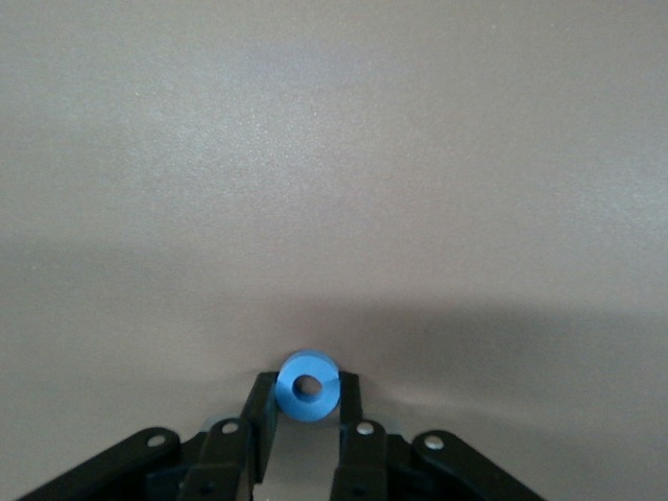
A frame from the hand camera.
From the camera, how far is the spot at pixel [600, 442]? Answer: approx. 15.4 cm
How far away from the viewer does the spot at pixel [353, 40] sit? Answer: approx. 15.6 cm
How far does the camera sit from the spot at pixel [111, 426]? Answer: approx. 16.7 cm
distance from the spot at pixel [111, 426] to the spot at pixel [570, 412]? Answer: approx. 18.5 cm
